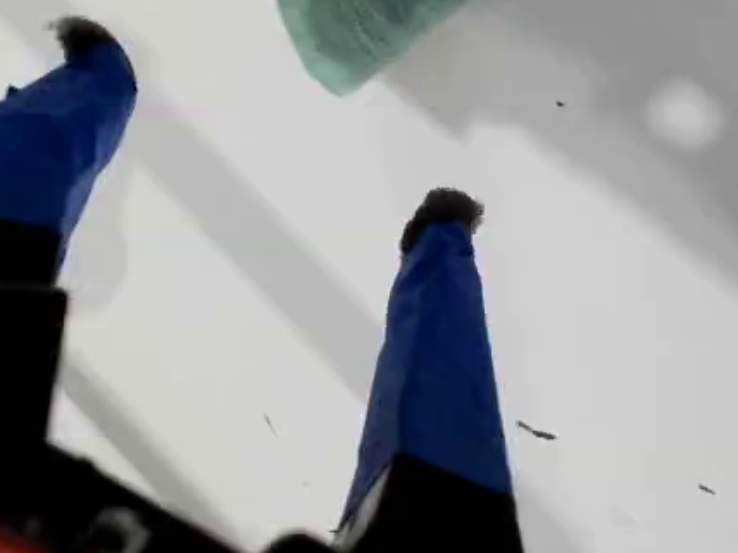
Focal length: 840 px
which is deeper pixel <587, 197> or pixel <357, 202> Answer: Pixel <357, 202>.
Pixel <587, 197> to pixel <530, 300>, how far (mm)? Answer: 36 millimeters.
How much is the distance from pixel <592, 254> to pixel <706, 385> (mm)? Answer: 43 millimeters.
What distance separates pixel <592, 254> from the camera (mm)? Answer: 203 millimeters.
Figure out whether pixel <87, 302> or pixel <706, 385> is nearer the camera. Answer: Pixel <706, 385>.
What's the range from the camera to pixel <530, 300> (mm)? Answer: 220 millimeters.
the depth at pixel <730, 424> (mm)? Answer: 208 millimeters.
